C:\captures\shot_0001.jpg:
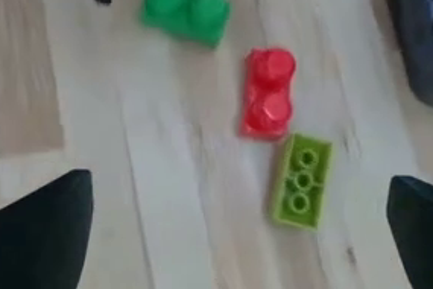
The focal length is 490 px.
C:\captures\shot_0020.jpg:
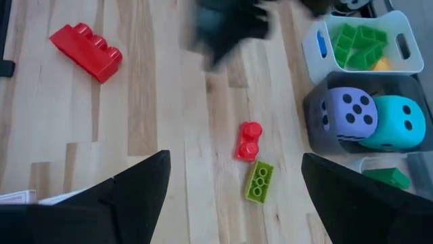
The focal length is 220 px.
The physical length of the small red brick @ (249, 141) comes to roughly 0.067 m.
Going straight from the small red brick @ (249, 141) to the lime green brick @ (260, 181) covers 0.068 m.
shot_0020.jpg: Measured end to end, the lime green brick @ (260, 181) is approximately 0.066 m.
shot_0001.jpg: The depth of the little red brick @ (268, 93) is 0.347 m.
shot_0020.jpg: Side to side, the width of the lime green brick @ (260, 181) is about 0.038 m.
